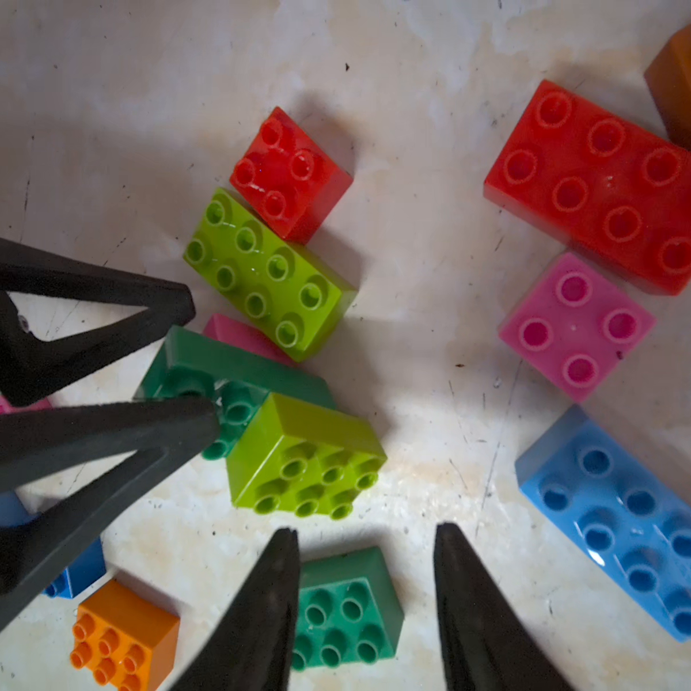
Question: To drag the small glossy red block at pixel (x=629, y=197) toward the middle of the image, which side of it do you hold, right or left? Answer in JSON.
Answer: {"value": "left"}

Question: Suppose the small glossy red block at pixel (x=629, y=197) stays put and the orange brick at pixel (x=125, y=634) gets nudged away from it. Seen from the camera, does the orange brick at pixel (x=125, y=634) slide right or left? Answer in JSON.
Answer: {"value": "left"}

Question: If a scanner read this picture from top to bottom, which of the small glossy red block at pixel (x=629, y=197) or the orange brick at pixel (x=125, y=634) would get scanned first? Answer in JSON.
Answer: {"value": "the small glossy red block"}

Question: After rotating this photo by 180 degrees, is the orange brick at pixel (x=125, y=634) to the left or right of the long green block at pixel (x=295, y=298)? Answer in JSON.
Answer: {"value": "right"}

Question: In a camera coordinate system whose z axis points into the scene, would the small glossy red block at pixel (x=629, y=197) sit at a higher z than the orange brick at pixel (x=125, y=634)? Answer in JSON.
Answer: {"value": "no"}

